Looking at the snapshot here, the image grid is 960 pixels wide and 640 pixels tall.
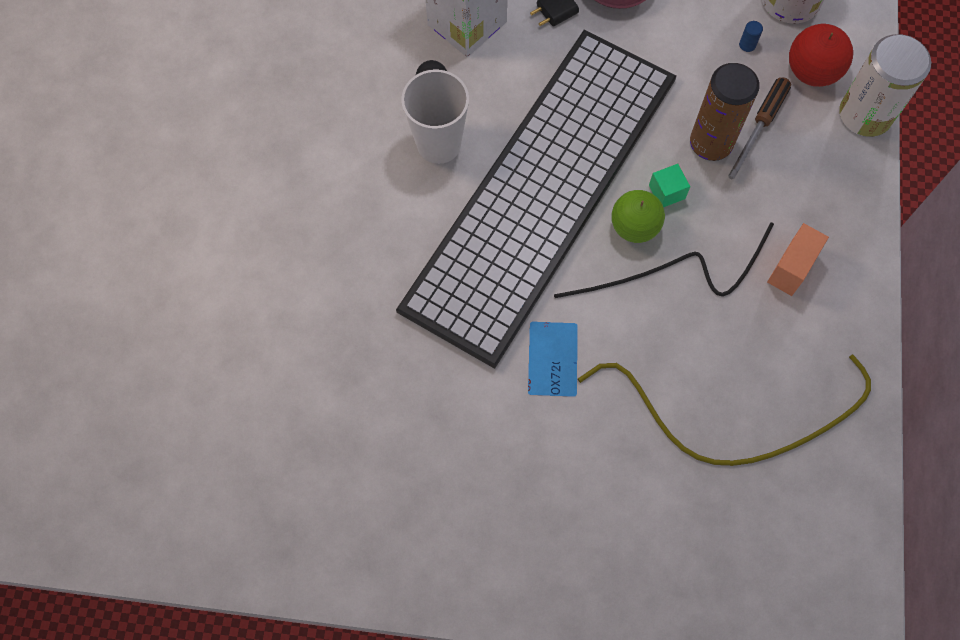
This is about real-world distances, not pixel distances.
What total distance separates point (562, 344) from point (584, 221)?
149 millimetres

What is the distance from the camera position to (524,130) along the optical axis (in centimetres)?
126.4

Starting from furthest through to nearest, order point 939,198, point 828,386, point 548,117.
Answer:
point 939,198, point 548,117, point 828,386

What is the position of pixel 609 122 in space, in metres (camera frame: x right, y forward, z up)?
(0.155, 1.269, 0.237)

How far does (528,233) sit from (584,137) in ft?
0.468

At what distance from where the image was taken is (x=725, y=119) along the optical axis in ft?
3.855

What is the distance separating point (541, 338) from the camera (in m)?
1.192

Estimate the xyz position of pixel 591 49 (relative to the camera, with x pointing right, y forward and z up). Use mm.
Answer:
(137, 1302, 333)

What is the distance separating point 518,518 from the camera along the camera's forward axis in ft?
3.688

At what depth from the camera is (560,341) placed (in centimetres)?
119.0

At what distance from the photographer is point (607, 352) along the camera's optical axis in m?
1.187

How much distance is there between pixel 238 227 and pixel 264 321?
0.123 metres

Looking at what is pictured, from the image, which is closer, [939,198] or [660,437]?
[660,437]

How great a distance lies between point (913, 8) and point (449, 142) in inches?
65.83

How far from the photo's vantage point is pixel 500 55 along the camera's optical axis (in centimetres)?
131.9

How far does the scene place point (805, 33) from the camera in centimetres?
126.0

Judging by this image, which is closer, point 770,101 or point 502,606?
point 502,606
